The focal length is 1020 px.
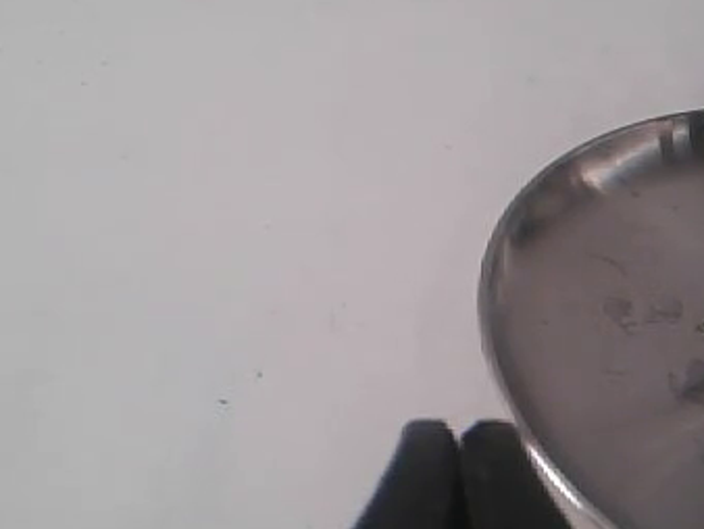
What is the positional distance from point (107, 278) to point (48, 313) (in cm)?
2.5

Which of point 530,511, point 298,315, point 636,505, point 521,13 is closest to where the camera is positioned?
point 530,511

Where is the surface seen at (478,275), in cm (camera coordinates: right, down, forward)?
(4.6, 0.4, 37.2)

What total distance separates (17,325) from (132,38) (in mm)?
224

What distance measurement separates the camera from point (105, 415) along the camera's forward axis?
0.325 meters

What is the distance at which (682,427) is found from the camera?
0.309 m

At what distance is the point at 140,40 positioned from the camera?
1.758ft

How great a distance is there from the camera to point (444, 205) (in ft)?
1.344

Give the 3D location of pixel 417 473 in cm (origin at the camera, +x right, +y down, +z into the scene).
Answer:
(0.6, 2.0, 10.1)

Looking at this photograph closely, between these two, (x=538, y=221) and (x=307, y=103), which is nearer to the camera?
(x=538, y=221)

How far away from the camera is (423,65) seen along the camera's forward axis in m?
0.509

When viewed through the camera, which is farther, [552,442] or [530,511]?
[552,442]

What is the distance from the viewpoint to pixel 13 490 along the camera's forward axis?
0.996 feet

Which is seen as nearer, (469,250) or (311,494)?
(311,494)

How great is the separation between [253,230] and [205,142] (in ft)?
0.235

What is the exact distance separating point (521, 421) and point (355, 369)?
0.059 meters

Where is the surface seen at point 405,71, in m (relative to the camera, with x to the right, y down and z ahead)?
(0.026, -0.095, 0.503)

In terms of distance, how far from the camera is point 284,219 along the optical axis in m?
0.406

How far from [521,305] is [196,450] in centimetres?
12.0

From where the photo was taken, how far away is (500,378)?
322 millimetres

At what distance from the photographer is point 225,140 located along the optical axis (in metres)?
0.455

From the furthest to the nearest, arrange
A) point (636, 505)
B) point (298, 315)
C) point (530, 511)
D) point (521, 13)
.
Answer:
point (521, 13) > point (298, 315) > point (636, 505) > point (530, 511)

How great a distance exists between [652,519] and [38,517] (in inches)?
6.67
